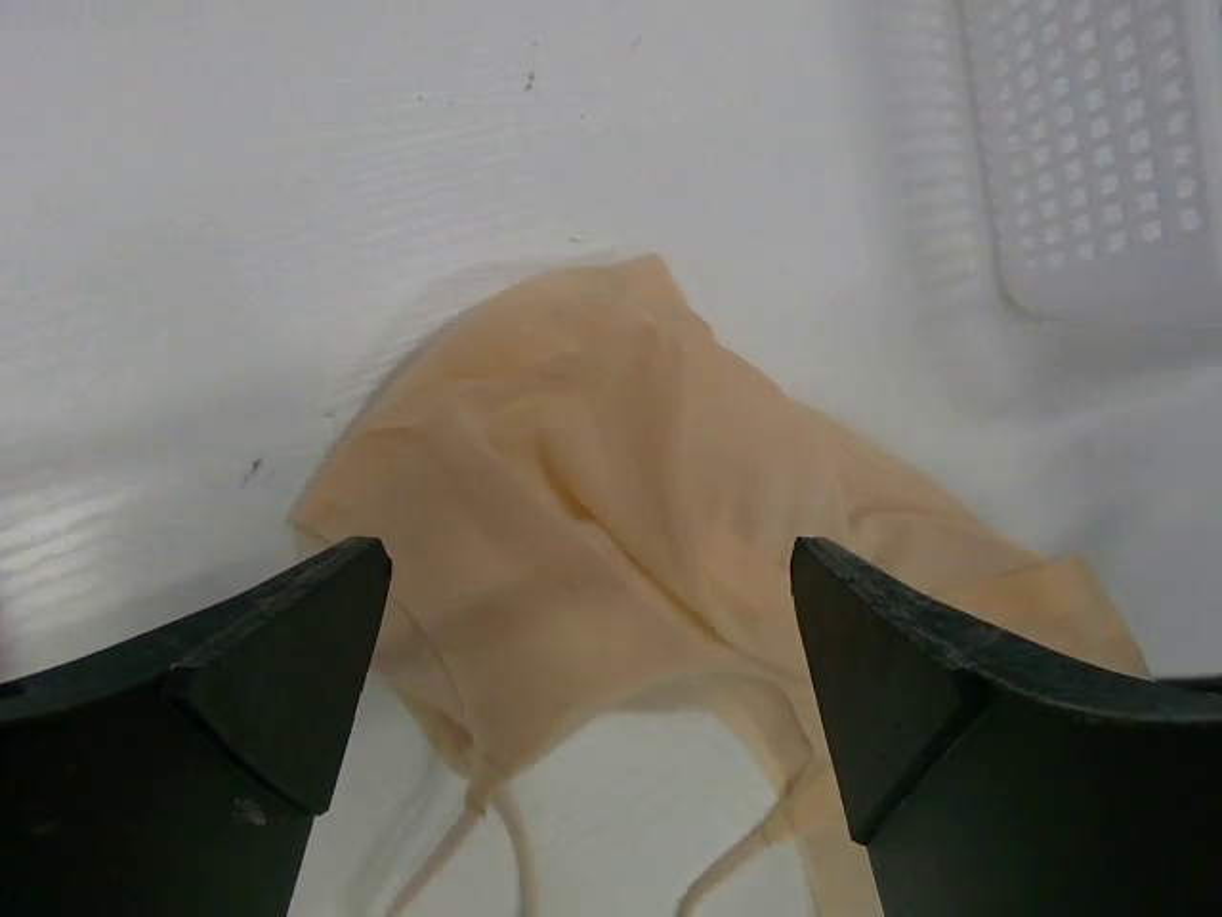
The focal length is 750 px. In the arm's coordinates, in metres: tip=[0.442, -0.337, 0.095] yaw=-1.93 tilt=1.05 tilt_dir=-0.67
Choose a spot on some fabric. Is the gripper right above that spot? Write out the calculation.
Fabric: at (587, 486)
Spot straight below the gripper: (477, 545)
Offset right in the image ~ 0.032 m
Offset up in the image ~ 0.017 m
Image right, in the arm's axes = (cos(yaw), sin(yaw)) = (cos(-1.93), sin(-1.93)) = (-0.352, -0.936)
Image up, in the arm's axes = (-sin(yaw), cos(yaw)) = (0.936, -0.352)
Move = offset right * image right + offset up * image up = 0.032 * (-0.352, -0.936) + 0.017 * (0.936, -0.352) = (0.005, -0.036) m
Target = tip + move = (0.442, -0.337) + (0.005, -0.036) = (0.447, -0.373) m
Distance to move = sqrt(0.005**2 + (-0.036)**2) = 0.036 m
Lined up (within 0.02 m)? 0.036 >= 0.02, so no
